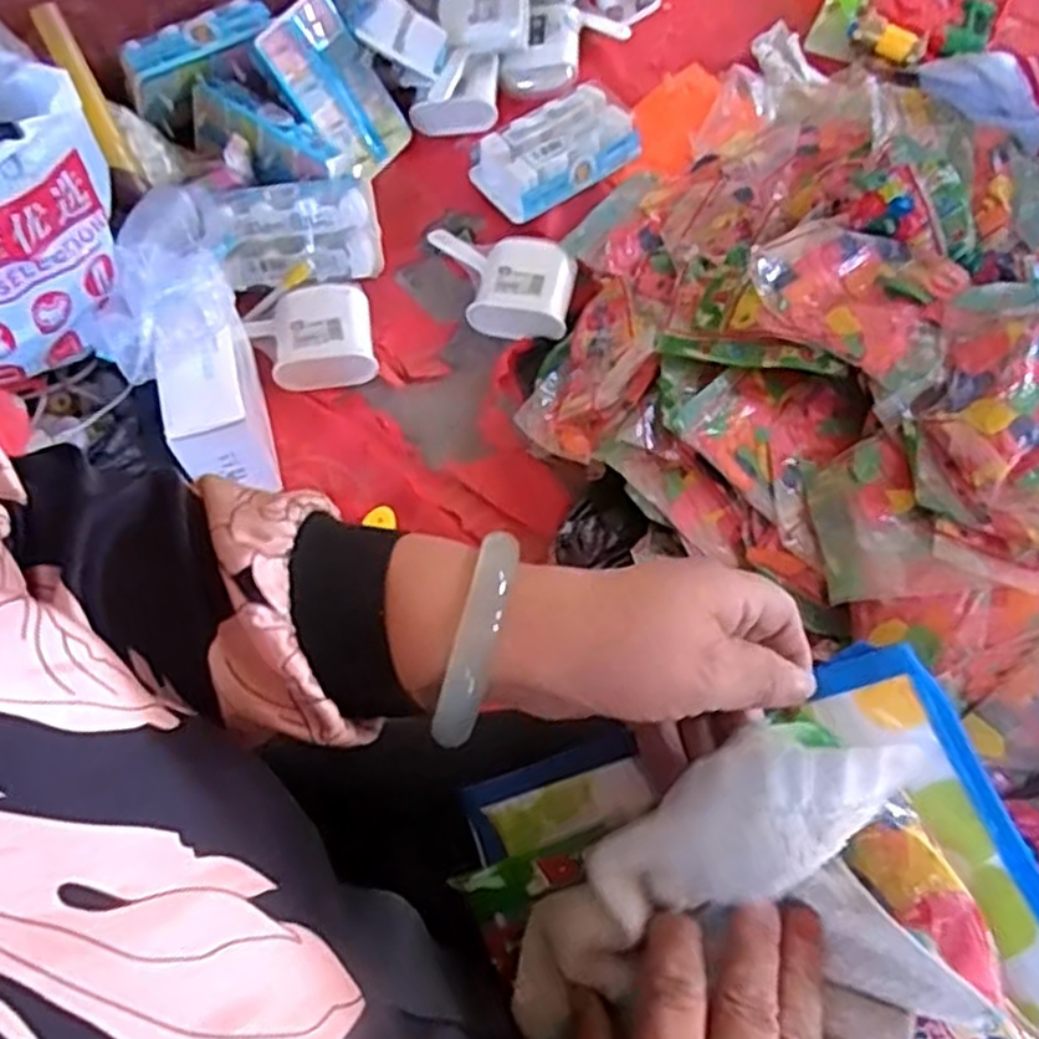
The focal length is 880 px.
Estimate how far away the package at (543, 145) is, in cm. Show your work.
Endpoints: (481, 194), (627, 111)
True size ~ 19.7 cm
Size in pixels = sqrt((627 - 481)**2 + (194 - 111)**2) = 168 px
Distance = focal length * true size / size in pixels = 880 * 19.7 / 168 = 103.2 cm
